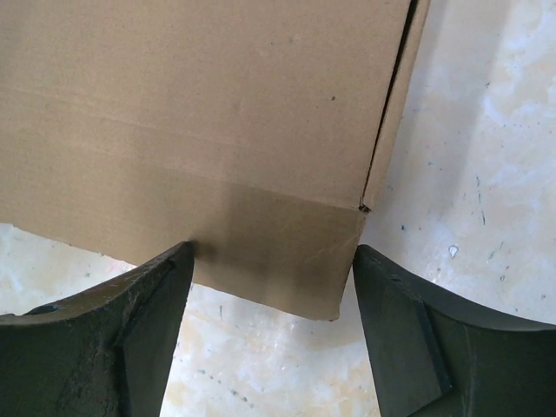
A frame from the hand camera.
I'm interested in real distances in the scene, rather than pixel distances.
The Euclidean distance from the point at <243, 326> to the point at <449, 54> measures 0.181 metres.
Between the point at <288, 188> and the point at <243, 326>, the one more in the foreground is the point at <288, 188>.
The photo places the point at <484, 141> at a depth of 0.168 metres.
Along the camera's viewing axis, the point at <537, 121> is 0.163 metres out.
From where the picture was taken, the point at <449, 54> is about 0.172 metres away.
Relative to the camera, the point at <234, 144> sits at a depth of 0.140 metres.
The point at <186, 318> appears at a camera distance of 0.200 metres.
